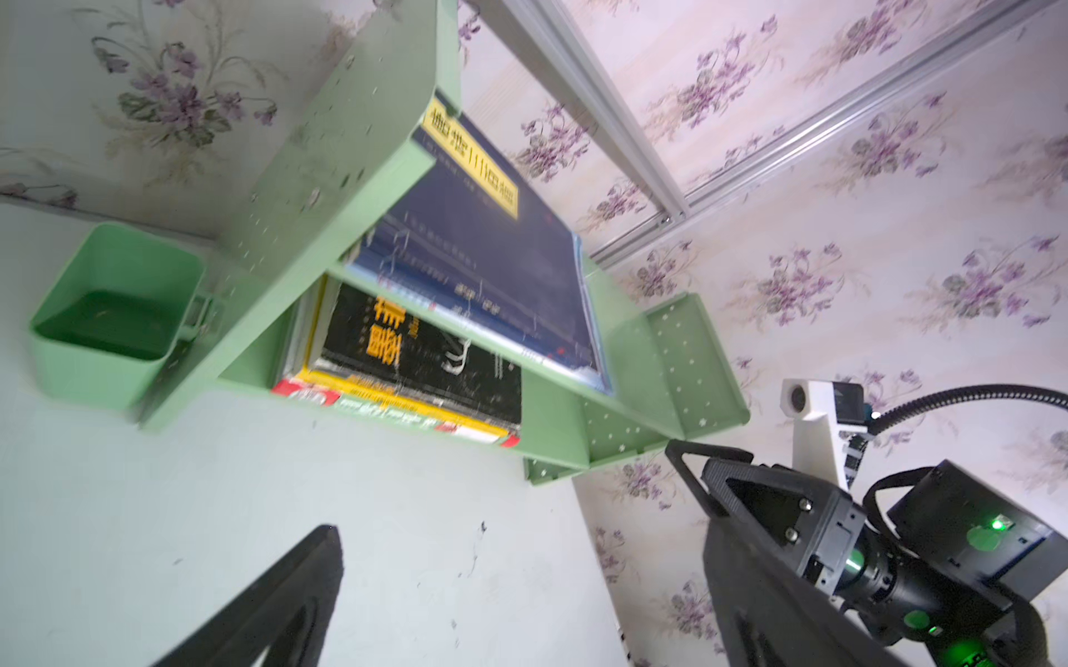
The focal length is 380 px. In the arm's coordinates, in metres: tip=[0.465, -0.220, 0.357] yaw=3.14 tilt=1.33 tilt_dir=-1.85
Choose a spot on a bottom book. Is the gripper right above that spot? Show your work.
Bottom book: pixel (405, 413)
Where the gripper would land: (153, 648)
Error right in the picture ≈ 0.066 m
Error up in the picture ≈ 0.142 m
Picture right, in the arm's axes = (cos(yaw), sin(yaw)) = (cos(3.14), sin(3.14)) = (-1.000, 0.002)
Picture up, in the arm's axes = (-sin(yaw), cos(yaw)) = (-0.002, -1.000)
Move = error right × picture right + error up × picture up = 0.066 × (-1.000, 0.002) + 0.142 × (-0.002, -1.000) = (-0.066, -0.142) m
Target = tip + move = (0.465, -0.220) + (-0.066, -0.142) = (0.399, -0.362) m
Length of the move = √((-0.066)² + (-0.142)²) = 0.157 m
Lined up (within 0.02 m)? 0.157 ≥ 0.02, so no
